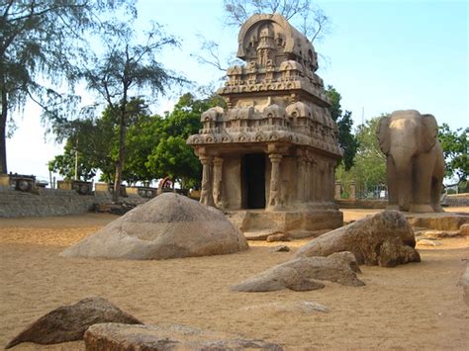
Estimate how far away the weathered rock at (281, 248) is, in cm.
1162.5
